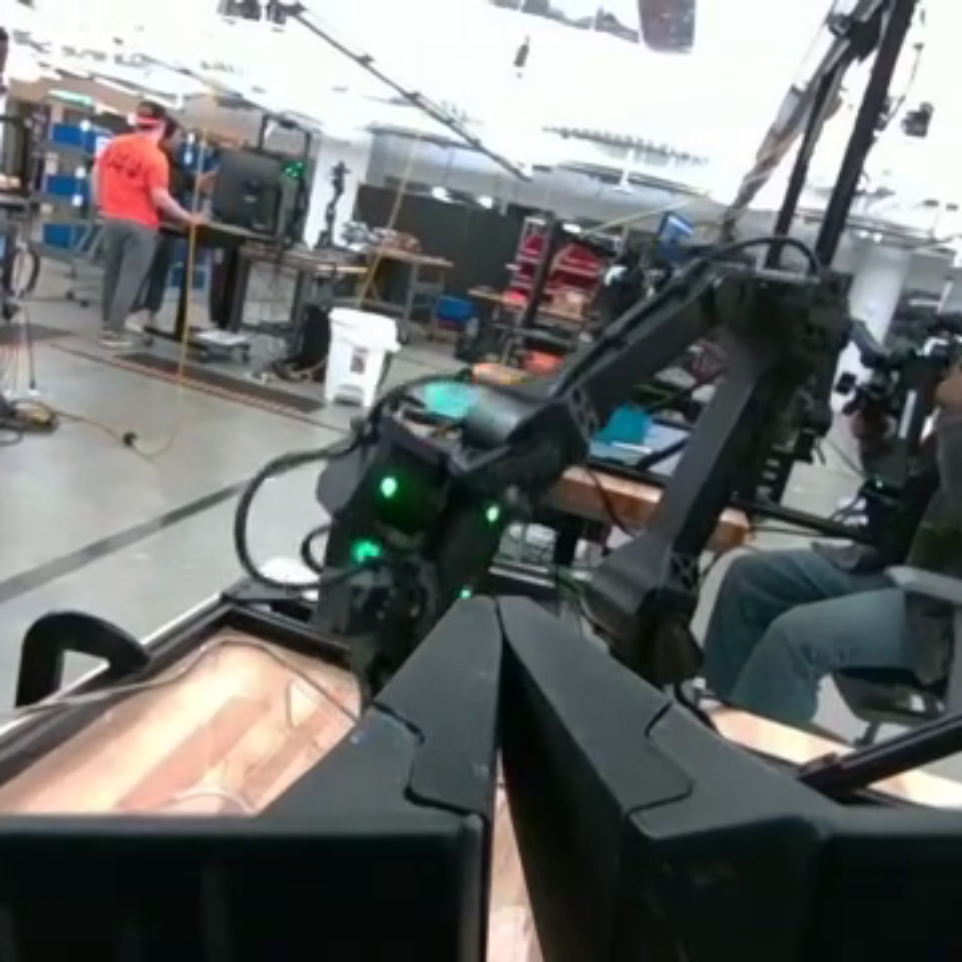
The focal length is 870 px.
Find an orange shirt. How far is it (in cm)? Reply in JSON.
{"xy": [132, 161], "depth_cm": 501.7}
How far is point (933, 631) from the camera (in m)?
1.77
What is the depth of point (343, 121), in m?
5.50
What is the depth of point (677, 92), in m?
5.00
